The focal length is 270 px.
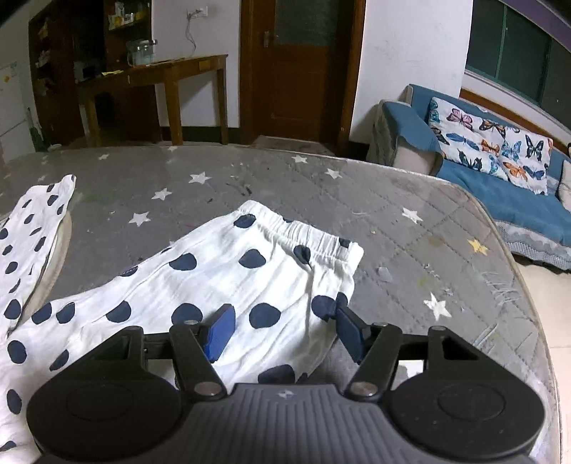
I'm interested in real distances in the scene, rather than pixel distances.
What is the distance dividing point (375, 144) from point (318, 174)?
4.788ft

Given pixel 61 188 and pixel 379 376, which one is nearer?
pixel 379 376

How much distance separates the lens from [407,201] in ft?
0.922

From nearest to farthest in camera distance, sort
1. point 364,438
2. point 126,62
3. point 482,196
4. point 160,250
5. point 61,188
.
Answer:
point 364,438, point 160,250, point 61,188, point 482,196, point 126,62

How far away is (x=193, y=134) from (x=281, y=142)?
799 mm

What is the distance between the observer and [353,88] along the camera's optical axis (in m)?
1.618

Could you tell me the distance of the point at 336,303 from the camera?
0.168m

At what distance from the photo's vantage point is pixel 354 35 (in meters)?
1.336

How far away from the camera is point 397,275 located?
0.196 meters

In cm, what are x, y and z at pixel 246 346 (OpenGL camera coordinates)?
(-2.3, -5.7, -14.3)

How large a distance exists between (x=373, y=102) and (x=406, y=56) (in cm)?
46.2

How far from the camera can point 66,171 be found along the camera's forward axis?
13.02 inches

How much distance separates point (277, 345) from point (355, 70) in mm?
1958

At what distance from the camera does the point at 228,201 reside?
26.0 cm

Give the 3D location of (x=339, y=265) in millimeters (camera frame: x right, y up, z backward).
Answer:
(39, -14, -188)

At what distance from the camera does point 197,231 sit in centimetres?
21.4

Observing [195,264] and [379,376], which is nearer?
[379,376]

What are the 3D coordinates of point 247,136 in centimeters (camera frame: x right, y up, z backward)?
(-31.9, 93.0, -207.6)

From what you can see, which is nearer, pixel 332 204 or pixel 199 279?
pixel 199 279

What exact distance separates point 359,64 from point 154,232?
1.899 meters

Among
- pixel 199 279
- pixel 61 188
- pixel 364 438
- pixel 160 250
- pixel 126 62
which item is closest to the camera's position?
pixel 364 438

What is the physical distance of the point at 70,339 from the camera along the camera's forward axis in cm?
12.9

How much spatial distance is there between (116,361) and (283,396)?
0.050 meters
